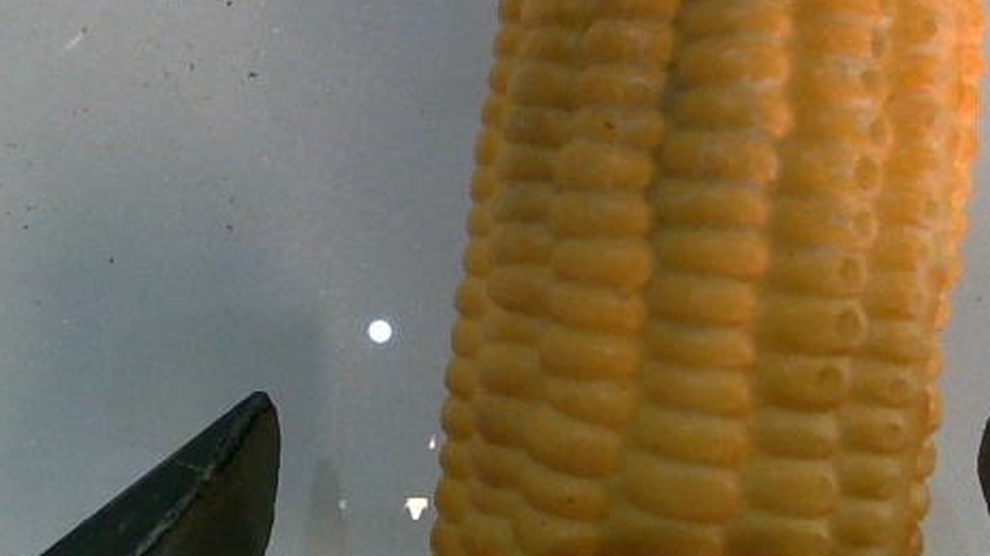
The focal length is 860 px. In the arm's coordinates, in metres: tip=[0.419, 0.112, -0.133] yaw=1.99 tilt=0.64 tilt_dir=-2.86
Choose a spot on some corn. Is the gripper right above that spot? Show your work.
Corn: at (732, 253)
Where the gripper would land: (625, 430)
Offset right in the image ≈ 0.001 m
Offset up in the image ≈ 0.018 m
Image right, in the arm's axes = (cos(yaw), sin(yaw)) = (cos(1.99), sin(1.99)) = (-0.407, 0.913)
Image up, in the arm's axes = (-sin(yaw), cos(yaw)) = (-0.913, -0.407)
Move = offset right · image right + offset up · image up = 0.001 · (-0.407, 0.913) + 0.018 · (-0.913, -0.407) = (-0.017, -0.006) m
Goal = tip + move = (0.419, 0.112) + (-0.017, -0.006) = (0.402, 0.106) m
Distance to move = √((-0.017)² + (-0.006)²) = 0.018 m
Lined up (within 0.02 m)? 0.018 < 0.02, so yes
